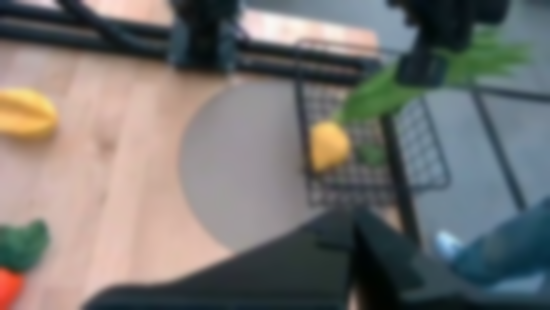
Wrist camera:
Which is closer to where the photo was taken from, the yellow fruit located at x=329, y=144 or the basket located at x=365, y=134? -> the yellow fruit
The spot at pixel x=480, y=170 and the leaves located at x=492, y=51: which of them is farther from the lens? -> the spot at pixel x=480, y=170
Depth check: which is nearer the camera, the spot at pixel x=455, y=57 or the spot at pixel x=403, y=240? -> the spot at pixel x=403, y=240
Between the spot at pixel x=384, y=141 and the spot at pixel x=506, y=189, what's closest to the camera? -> the spot at pixel x=384, y=141
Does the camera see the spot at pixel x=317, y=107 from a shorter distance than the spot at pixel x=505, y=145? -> yes
